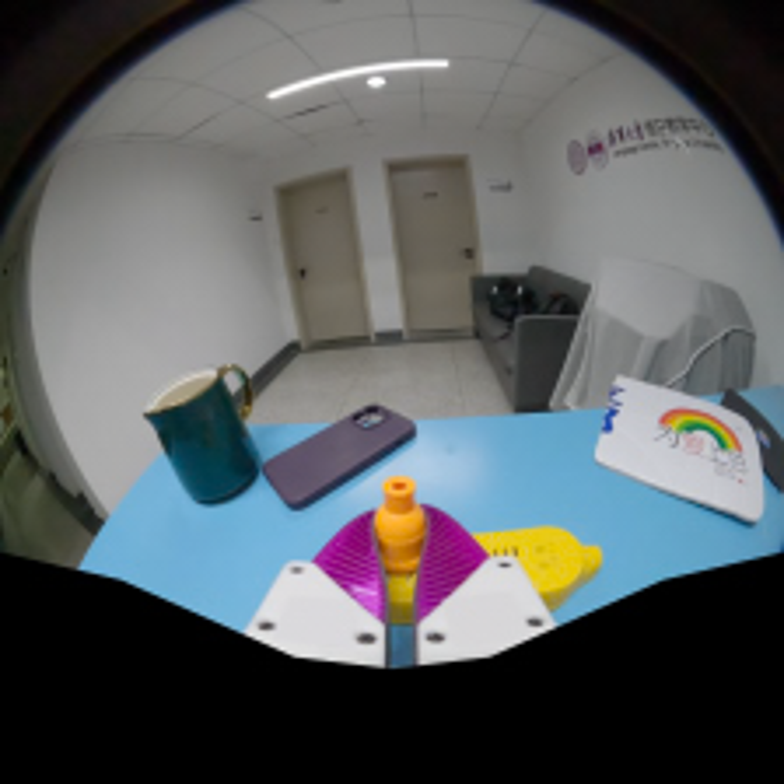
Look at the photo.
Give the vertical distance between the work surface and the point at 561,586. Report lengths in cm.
Its height is 3.4 centimeters.
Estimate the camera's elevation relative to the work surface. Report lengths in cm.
The camera is at 20.4 centimeters.
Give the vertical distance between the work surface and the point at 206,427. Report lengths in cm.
It's 8.2 centimeters up.
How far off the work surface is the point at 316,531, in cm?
It's 0.0 centimeters up.
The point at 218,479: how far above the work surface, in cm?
It's 2.9 centimeters up.
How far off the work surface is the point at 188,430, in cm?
It's 8.8 centimeters up.
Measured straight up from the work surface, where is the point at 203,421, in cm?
Its height is 8.9 centimeters.
